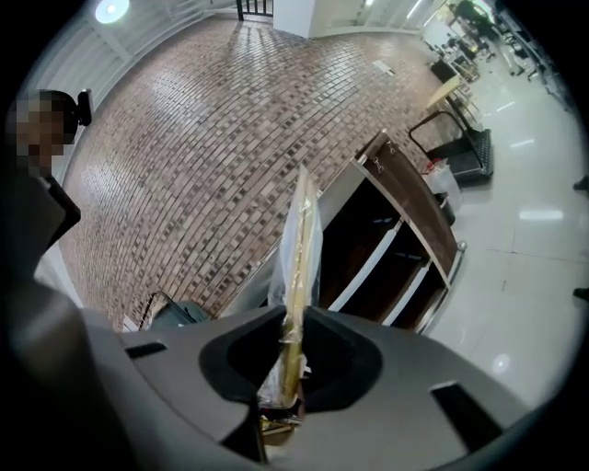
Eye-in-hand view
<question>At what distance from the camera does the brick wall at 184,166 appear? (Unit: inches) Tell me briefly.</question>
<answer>Looks like 33.0 inches.</answer>
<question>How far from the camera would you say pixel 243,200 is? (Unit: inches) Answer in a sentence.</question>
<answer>Its depth is about 35.3 inches.</answer>
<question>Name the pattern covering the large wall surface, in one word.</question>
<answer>Brick</answer>
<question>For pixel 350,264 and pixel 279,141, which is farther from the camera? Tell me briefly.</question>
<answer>Looks like pixel 279,141.</answer>
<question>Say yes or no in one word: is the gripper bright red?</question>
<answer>No</answer>
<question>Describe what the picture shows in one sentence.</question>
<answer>A fisheye view from a grey gripper shows a long, plastic-wrapped yellowish item between its jaws, with a brown shelf-like unit, a brick-patterned wall and a shiny pale floor beyond.</answer>
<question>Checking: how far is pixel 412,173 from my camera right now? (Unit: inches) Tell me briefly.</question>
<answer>Somewhere near 19.0 inches.</answer>
